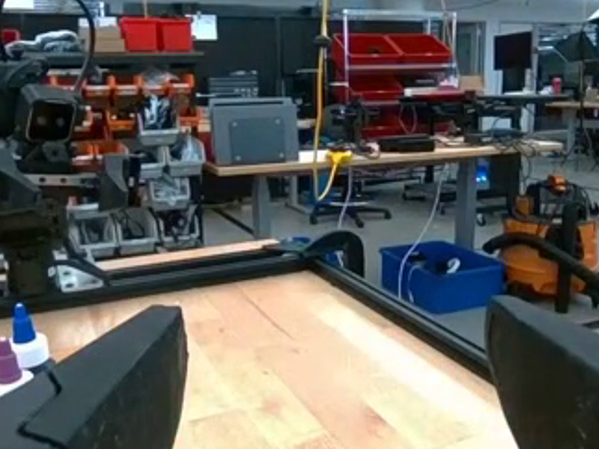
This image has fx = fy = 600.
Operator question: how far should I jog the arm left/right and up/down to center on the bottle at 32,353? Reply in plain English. Aiming the tool tip at the bottle at 32,353 without moving forward requires 175 millimeters left and 166 millimeters down.
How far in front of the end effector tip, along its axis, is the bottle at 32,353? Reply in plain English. Projected onto the approach axis, the distance from the fingertips to the bottle at 32,353 comes to 237 millimeters.
